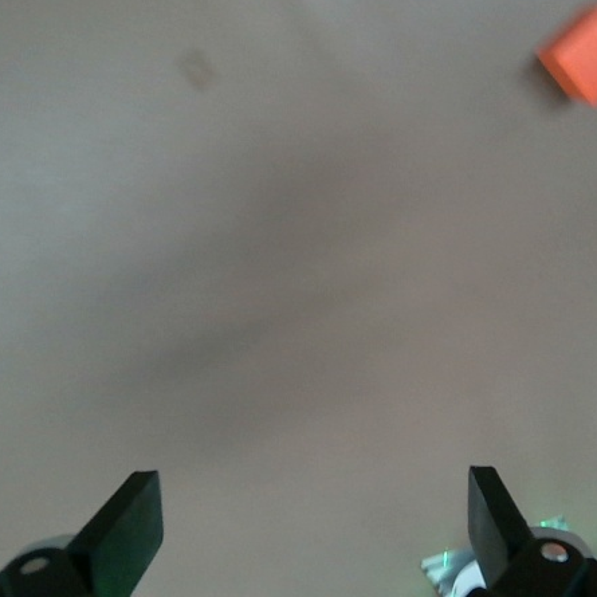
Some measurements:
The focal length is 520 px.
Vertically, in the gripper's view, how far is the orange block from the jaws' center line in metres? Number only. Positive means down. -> -0.206
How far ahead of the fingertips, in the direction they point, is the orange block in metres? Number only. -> 0.226
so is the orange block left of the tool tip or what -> Nope
